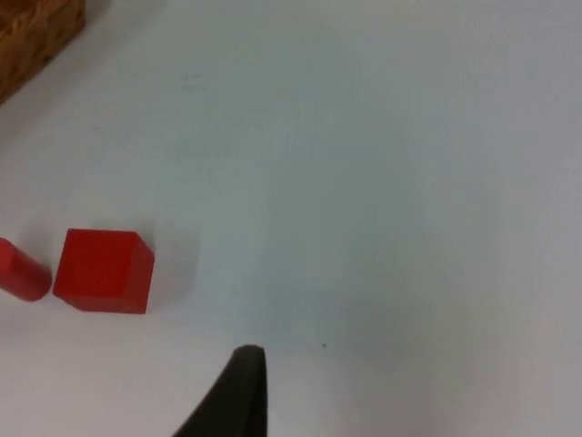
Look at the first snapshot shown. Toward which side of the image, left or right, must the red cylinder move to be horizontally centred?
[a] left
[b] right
[b] right
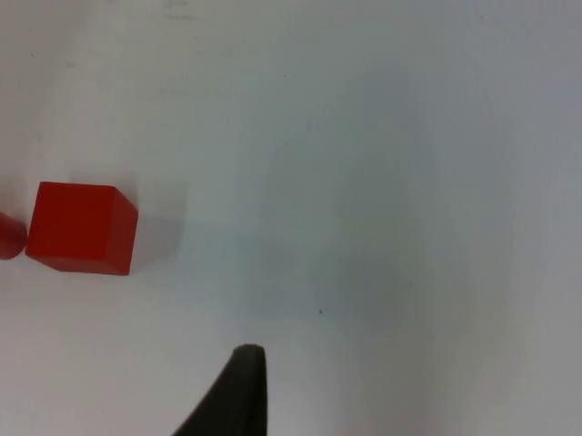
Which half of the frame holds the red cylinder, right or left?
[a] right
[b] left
[b] left
